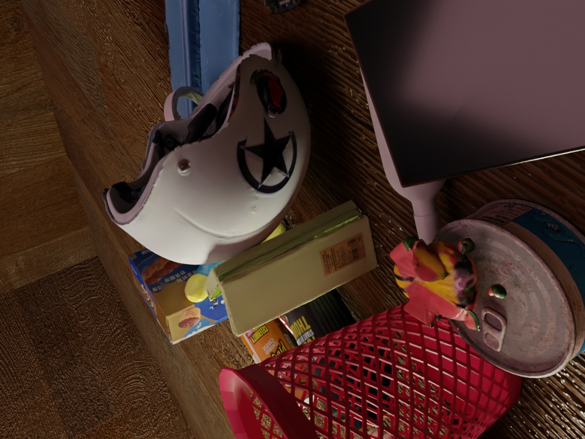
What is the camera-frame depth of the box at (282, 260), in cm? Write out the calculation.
Edge pixels: (212, 292), (366, 216)
Real size parallel to the image plane ~ 18.6 cm
Apparent size = sqrt((366 - 212)**2 + (292 - 216)**2) = 172 px
Focal length ~ 560 px
Depth = focal length * real size / apparent size = 560 * 18.6 / 172 = 60.6 cm
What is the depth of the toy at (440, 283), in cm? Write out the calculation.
Edge pixels: (432, 242), (432, 326)
Real size parallel to the image plane ~ 6.6 cm
Apparent size = 326 - 242 = 84 px
Depth = focal length * real size / apparent size = 560 * 6.6 / 84 = 44.0 cm
